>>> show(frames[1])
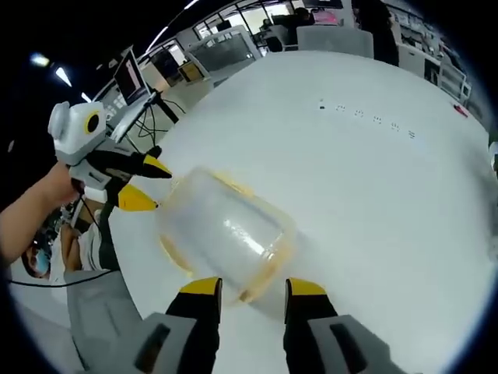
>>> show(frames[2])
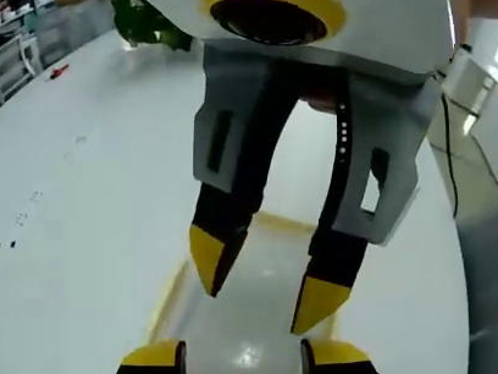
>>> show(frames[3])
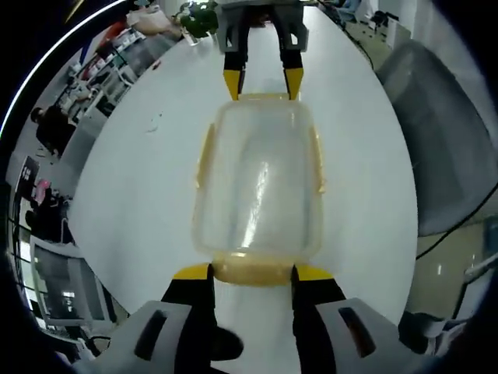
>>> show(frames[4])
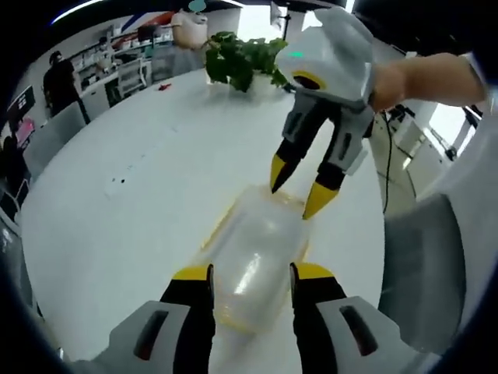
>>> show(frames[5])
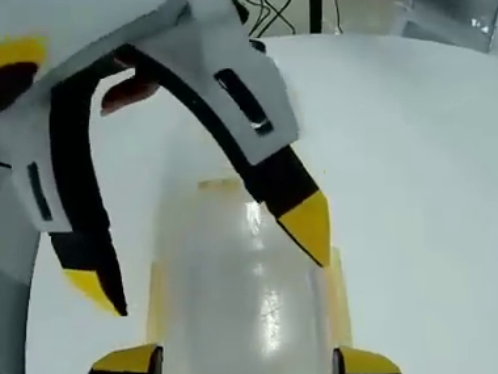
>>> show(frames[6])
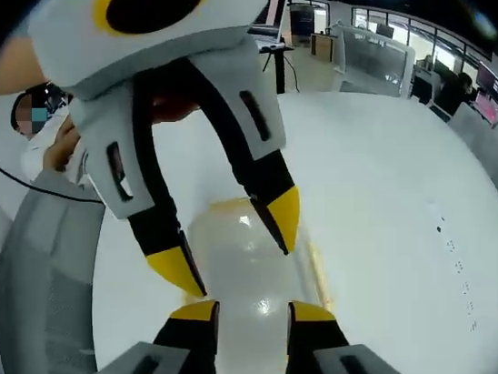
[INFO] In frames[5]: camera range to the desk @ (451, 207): 235 millimeters
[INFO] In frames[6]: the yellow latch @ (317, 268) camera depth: 200 millimeters
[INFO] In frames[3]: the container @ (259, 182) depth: 179 millimeters
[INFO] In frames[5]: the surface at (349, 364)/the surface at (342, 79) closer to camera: the surface at (349, 364)
